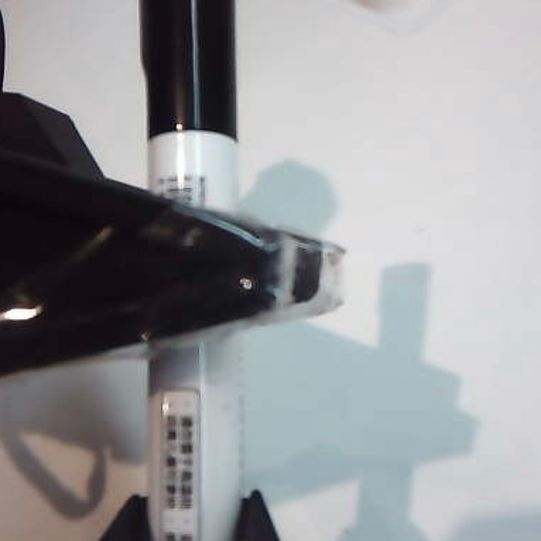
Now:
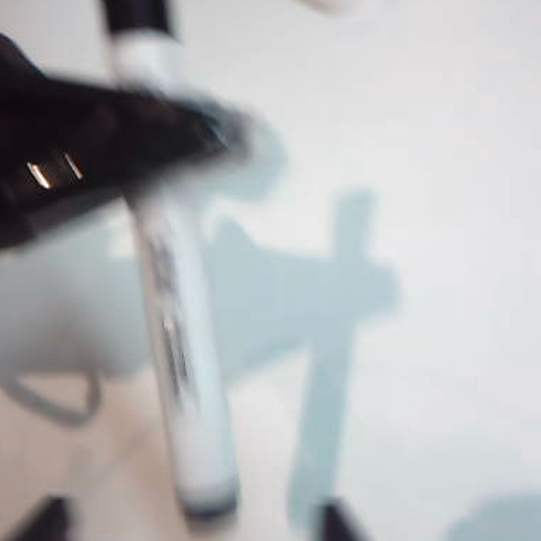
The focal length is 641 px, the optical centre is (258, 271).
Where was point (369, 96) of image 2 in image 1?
[425, 97]
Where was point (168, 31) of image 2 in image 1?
moved
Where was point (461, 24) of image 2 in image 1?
[526, 24]
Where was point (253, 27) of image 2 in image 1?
[295, 22]
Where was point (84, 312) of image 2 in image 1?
hidden
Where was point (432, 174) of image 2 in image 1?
[499, 182]
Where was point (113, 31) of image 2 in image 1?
moved
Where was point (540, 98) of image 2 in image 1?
out of view
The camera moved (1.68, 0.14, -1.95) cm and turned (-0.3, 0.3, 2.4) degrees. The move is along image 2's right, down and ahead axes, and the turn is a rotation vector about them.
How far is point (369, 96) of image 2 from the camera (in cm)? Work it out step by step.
In image 1: (425, 97)
Lens distortion: small
With the camera's turn undone = (425, 97) rotated by (0.3, -0.3, -2.4) degrees = (414, 87)
Shift in x = 414 − 369 = 45 px
Pixels from centre = 414 − 258 = 156 px
Depth = (focal length × move right − pixels from centre × move ahead) ÷ shift = (641 × 1.68 − 156 × (-1.95)) ÷ 45 = (1076.88 − (-304.2)) ÷ 45 = 1381.08 ÷ 45 = 30.7 cm
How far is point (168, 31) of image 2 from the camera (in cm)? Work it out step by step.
In image 1: it moved, so can't triangulate
Estimated depth ≈ 13.6 cm
